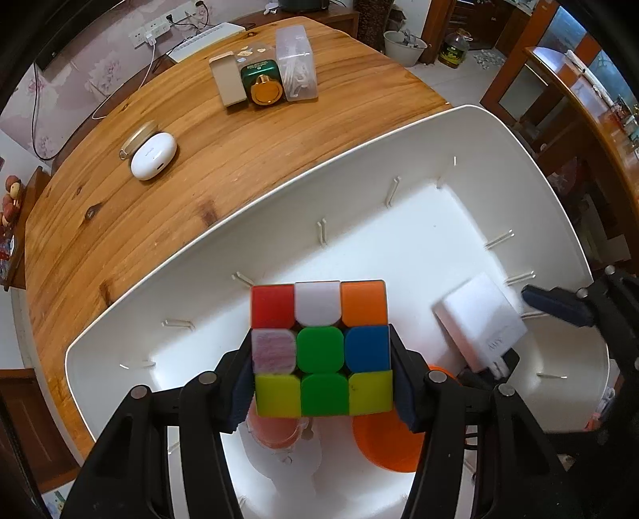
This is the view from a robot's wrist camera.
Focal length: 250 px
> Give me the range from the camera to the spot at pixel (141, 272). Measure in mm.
169
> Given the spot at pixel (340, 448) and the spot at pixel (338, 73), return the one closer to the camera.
spot at pixel (340, 448)
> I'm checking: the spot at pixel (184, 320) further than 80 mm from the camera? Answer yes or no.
yes
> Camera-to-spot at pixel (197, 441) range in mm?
44
